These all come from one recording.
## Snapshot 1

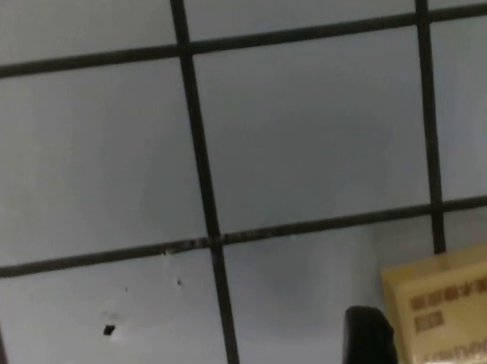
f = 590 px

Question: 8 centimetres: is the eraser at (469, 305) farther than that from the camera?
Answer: Yes

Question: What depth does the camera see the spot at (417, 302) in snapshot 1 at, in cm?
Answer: About 13.4 centimetres

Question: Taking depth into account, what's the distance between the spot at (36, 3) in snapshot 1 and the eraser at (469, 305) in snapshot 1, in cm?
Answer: About 11.8 centimetres

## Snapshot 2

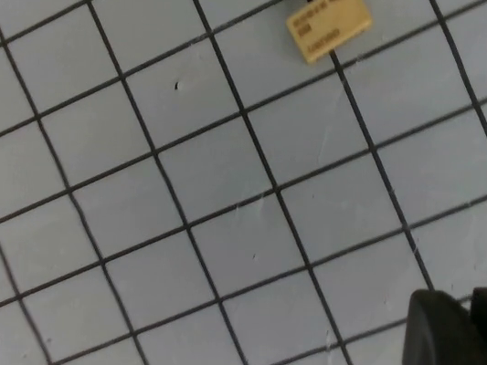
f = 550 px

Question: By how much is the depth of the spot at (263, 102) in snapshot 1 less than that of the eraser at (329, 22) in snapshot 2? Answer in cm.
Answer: 12.6 centimetres

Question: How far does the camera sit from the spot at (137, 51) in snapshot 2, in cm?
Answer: About 28.9 centimetres

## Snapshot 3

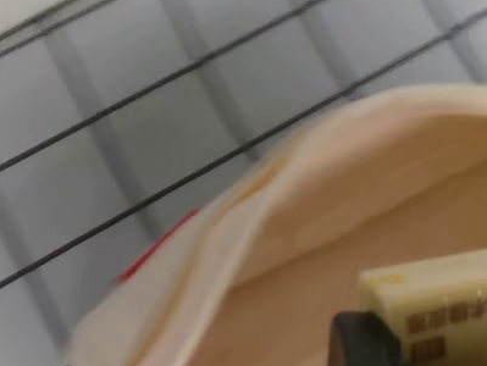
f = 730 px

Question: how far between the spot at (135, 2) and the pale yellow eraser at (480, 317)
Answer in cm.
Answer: About 23.9 centimetres

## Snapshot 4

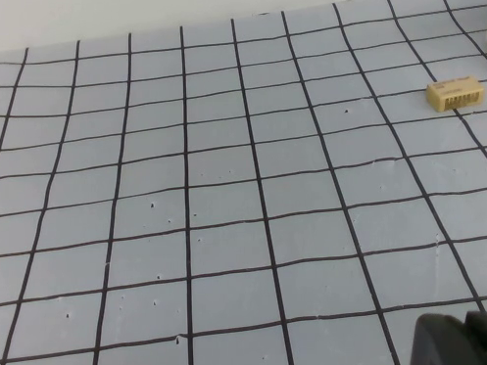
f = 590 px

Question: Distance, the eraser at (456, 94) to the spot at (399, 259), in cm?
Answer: About 16.1 centimetres

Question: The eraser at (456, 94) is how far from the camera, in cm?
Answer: About 43.3 centimetres

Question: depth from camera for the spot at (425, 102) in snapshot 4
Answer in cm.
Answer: About 44.8 centimetres

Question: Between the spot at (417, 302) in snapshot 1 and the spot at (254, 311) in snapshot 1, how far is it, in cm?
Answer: About 4.0 centimetres

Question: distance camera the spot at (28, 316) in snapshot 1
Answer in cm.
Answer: About 14.4 centimetres

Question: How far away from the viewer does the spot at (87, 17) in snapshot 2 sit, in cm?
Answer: About 29.2 centimetres

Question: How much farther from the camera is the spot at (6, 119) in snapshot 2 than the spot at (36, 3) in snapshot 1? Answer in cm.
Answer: 16.7 centimetres

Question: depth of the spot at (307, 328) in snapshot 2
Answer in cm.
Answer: About 28.5 centimetres

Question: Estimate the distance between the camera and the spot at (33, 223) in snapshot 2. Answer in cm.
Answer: About 30.2 centimetres

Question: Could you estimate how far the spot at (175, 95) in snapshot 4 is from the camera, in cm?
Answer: About 49.3 centimetres

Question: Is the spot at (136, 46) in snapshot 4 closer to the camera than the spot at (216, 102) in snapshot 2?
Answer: No

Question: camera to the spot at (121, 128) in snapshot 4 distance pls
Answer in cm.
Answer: About 46.1 centimetres

